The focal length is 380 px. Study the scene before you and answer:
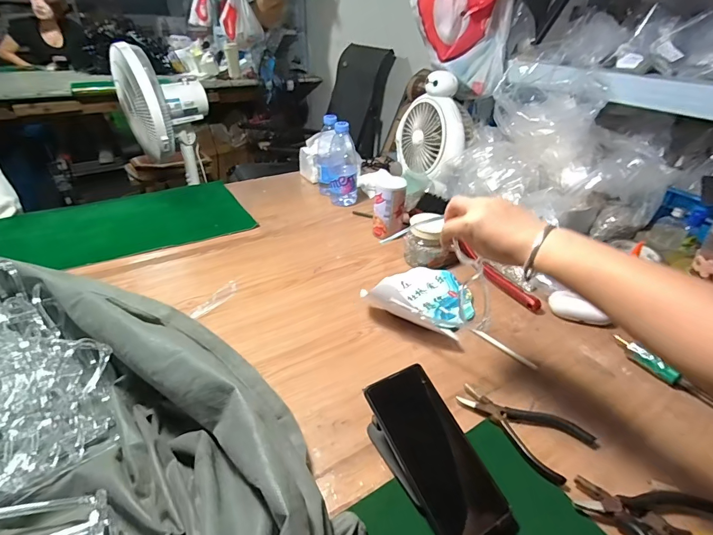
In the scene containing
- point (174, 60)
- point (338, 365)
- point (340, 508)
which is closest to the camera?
point (340, 508)

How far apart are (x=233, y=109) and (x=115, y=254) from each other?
1911 mm

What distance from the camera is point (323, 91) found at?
259.1 centimetres

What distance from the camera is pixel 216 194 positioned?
0.97 metres

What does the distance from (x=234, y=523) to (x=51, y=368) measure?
0.27 m

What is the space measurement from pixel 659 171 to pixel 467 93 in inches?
18.01

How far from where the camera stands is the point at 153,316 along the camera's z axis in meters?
0.55

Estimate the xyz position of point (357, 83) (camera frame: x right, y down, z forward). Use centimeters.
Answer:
(0.4, -94.8, 197.6)

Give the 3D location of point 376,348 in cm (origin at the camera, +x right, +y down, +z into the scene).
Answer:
(2.9, 11.8, 55.4)

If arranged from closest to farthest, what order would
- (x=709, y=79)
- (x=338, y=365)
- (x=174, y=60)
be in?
(x=338, y=365), (x=709, y=79), (x=174, y=60)

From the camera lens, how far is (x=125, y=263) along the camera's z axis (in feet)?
2.36

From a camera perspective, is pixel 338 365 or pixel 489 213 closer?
pixel 489 213

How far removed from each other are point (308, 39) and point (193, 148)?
1.67m

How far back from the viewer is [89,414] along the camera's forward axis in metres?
0.42

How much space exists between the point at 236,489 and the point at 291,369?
20.0 centimetres

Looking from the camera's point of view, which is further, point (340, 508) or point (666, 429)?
point (666, 429)

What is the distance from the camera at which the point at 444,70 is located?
92.1 cm

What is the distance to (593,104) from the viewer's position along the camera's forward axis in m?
0.75

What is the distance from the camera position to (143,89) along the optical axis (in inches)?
41.13

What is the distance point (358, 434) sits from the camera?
44.3 cm

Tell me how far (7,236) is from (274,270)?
1.715 feet

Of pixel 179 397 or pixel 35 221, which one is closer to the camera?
pixel 179 397

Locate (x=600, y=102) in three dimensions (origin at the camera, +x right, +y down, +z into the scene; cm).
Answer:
(47.0, -31.9, 73.9)
